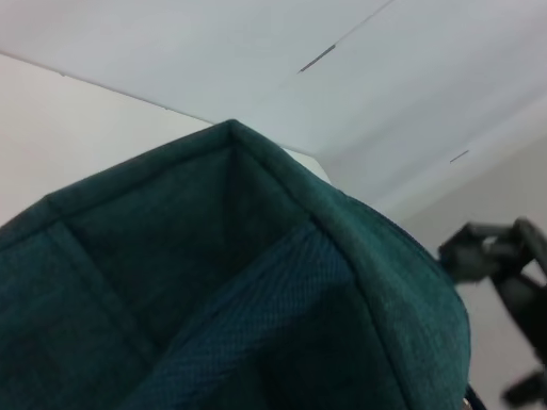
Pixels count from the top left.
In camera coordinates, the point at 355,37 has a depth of 25.6 inches.
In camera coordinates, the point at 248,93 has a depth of 25.8 inches.
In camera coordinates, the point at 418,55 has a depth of 30.0 inches.
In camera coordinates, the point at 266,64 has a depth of 24.3 inches.
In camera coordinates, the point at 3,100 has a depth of 16.4 inches.
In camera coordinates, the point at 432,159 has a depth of 47.7 inches.
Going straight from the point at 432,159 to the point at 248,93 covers 25.2 inches.
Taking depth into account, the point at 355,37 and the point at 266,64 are 3.9 inches apart.
